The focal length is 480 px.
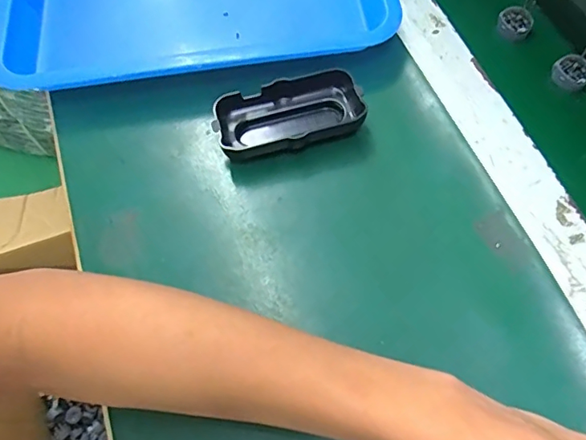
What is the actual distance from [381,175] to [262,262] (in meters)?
0.109

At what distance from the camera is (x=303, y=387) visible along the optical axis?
24.3 centimetres

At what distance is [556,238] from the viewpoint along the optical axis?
32.9 centimetres

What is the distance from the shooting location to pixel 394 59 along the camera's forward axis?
40.1cm

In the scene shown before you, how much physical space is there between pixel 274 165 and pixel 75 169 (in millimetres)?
153

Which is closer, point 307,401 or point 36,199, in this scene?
point 307,401

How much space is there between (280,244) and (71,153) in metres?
0.183

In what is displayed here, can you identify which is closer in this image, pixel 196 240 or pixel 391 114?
pixel 196 240

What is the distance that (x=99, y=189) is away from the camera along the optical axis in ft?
1.209

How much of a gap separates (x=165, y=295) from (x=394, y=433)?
142 mm

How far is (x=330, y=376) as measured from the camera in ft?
0.820

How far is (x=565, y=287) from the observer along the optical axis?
1.026ft

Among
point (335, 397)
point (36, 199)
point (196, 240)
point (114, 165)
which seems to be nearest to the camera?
point (335, 397)

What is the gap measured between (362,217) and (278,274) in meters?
0.071

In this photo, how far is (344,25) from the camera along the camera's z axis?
43.1 cm

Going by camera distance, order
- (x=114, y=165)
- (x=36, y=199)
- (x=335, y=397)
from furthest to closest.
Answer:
(x=36, y=199) → (x=114, y=165) → (x=335, y=397)

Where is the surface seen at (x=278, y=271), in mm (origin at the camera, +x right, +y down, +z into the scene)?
(-10, 35, 330)

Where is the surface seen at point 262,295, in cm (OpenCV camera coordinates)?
(-2.1, 5.1, 32.3)

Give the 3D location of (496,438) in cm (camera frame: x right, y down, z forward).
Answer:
(10.1, 10.8, 23.5)

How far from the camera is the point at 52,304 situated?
252 millimetres

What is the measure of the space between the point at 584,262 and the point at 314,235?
0.605ft

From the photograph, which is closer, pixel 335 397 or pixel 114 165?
pixel 335 397

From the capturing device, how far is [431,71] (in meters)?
0.399
